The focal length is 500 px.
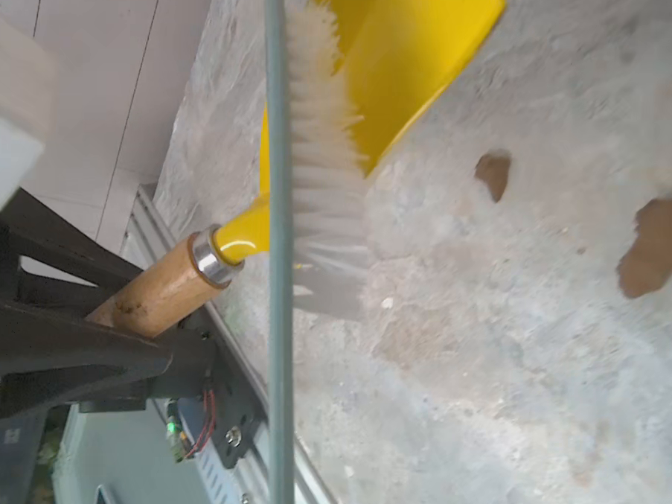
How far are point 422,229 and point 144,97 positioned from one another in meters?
0.474

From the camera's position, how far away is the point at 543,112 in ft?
0.907

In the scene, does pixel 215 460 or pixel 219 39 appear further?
pixel 219 39

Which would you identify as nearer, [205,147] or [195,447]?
[195,447]

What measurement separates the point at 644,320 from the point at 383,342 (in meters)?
0.148

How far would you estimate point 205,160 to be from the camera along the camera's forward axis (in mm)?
561

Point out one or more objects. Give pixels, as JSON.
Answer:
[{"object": "brush", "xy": [321, 120]}]

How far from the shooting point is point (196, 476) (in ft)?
1.567

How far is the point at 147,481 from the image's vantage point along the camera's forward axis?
1.839 ft

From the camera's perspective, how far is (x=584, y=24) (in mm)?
268

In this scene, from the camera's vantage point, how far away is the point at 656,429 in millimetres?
222

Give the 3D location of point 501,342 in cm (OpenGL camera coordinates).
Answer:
(8.5, -4.6, -27.6)

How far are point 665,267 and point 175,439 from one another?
43.2 centimetres

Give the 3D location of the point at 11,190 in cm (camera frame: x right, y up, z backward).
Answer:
(-8.2, 1.4, -11.7)

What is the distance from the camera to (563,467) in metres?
0.245

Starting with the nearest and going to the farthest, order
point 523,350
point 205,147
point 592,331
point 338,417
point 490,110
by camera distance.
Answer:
point 592,331, point 523,350, point 490,110, point 338,417, point 205,147

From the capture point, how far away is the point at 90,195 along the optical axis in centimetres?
66.2

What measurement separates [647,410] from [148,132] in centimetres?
62.4
